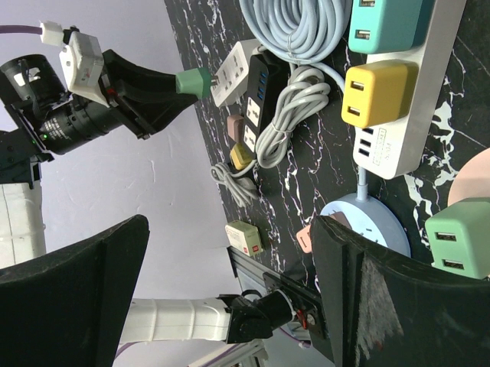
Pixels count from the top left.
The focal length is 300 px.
If the yellow adapter were pushed directly away from the centre of the photo, which way would it move in the image, right or left?
right
Suppose a robot must pull the long white strip, not push it, so it lines up with the image centre. Which side of the long white strip should the gripper hold, left or right?
left
